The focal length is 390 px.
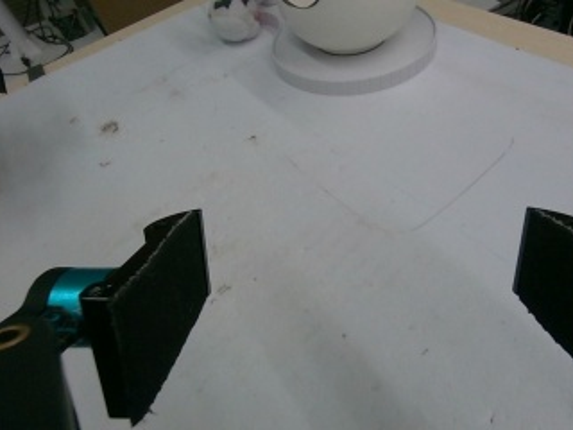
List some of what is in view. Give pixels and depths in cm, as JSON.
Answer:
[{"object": "bowl", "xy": [348, 22], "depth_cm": 31.9}]

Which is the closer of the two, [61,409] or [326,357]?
[61,409]

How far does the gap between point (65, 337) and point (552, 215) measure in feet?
0.333

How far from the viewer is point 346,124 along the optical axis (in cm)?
32.5

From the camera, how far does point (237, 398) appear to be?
20.6 cm

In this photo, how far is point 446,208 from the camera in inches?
9.93

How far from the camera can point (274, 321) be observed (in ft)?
0.750

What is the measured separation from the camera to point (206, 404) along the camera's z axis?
20.8 cm

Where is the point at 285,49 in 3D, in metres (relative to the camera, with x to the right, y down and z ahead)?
(0.000, -0.168, 0.396)

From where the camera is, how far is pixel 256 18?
1.472 ft

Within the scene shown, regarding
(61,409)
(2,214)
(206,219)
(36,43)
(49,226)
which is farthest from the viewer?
(36,43)

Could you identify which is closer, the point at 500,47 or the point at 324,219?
the point at 324,219

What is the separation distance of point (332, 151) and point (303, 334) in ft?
0.493

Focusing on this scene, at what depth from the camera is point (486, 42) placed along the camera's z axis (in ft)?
1.178

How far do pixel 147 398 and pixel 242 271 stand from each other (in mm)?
181

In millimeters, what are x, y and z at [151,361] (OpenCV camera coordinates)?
(-25, 28, 76)

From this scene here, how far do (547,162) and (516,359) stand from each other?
14.8 cm

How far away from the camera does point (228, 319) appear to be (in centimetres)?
23.6
